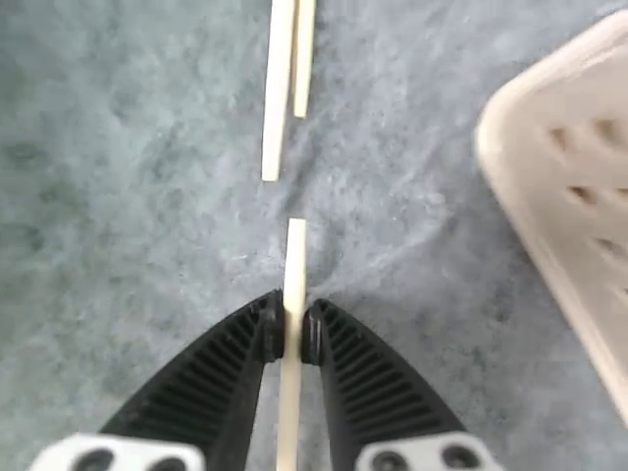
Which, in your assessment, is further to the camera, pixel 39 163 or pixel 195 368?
pixel 39 163

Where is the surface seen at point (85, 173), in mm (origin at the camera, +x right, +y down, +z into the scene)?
(-66, -17, 133)

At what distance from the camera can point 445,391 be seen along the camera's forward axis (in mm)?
155

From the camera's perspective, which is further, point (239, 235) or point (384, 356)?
point (239, 235)

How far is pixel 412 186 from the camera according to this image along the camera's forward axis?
0.146 m

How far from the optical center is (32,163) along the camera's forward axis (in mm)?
131

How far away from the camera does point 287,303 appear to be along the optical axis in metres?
0.131

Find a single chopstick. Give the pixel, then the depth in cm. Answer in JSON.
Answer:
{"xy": [295, 250], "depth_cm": 13.9}

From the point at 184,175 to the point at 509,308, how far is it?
117mm

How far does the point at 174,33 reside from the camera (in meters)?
0.132

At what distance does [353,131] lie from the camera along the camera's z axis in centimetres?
14.1

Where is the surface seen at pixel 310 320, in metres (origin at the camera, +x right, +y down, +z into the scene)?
(0.000, 0.025, 0.121)

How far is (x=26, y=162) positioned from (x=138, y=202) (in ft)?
0.110

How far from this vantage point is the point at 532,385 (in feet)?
0.520

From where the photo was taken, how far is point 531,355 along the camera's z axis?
15.7cm

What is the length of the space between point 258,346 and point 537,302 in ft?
0.336

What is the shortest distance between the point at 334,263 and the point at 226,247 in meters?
0.035
